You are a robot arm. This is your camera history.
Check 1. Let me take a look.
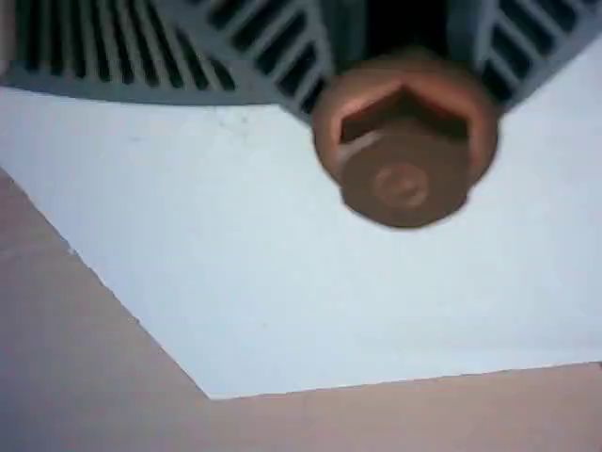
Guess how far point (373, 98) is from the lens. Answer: 61 millimeters
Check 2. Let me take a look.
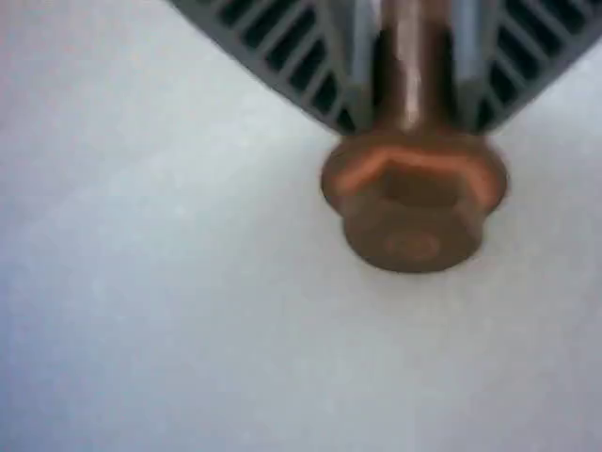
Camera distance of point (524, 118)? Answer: 124 millimeters
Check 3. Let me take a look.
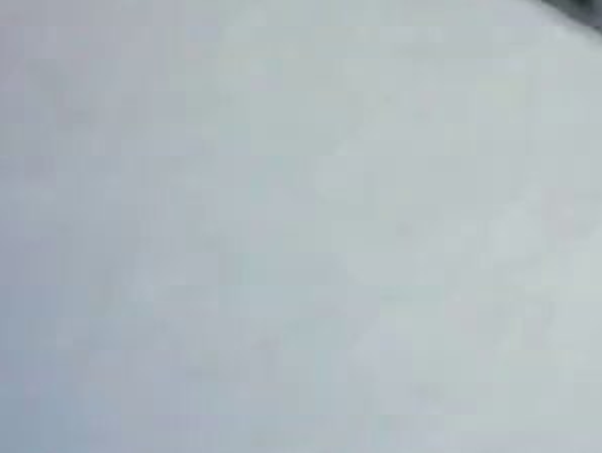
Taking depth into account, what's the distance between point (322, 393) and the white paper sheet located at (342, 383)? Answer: 4 millimeters
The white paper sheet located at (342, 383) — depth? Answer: 179 millimeters
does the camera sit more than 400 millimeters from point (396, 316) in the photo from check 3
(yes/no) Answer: No
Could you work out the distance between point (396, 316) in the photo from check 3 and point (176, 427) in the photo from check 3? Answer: 48 millimeters
